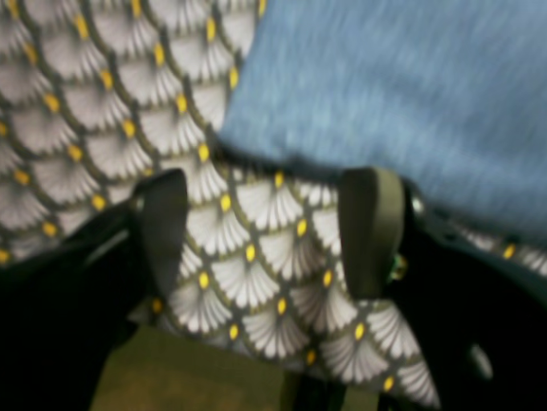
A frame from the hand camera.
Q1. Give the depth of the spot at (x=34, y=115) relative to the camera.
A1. 0.155 meters from the camera.

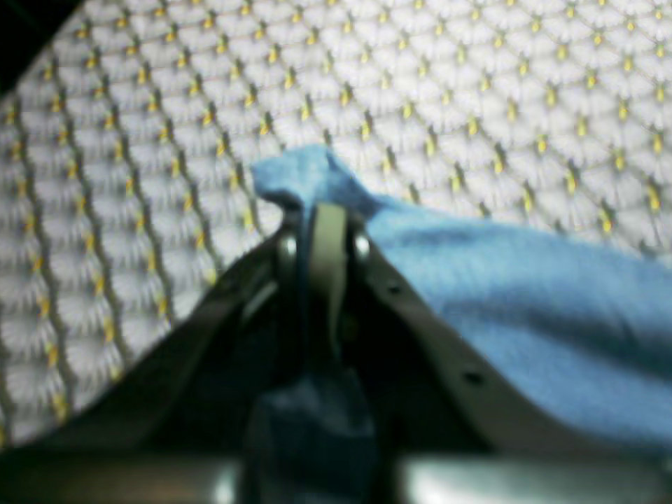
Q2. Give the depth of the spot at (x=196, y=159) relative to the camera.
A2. 0.233 meters from the camera.

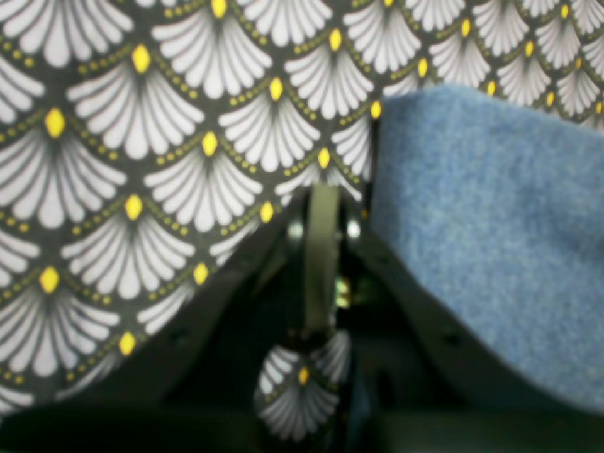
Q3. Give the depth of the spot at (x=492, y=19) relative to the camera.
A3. 0.148 meters from the camera.

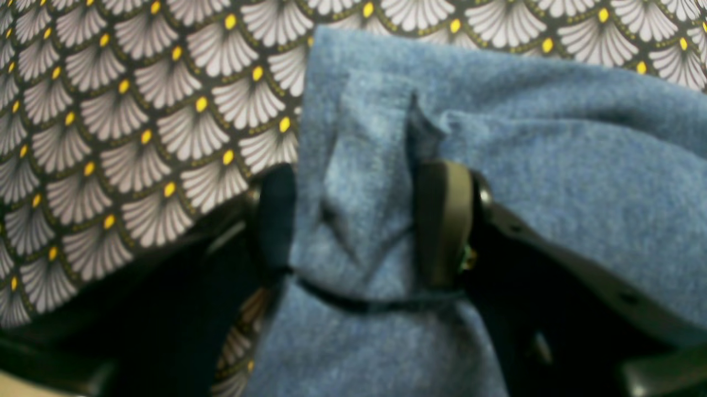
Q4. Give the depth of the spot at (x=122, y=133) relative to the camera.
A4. 0.141 meters from the camera.

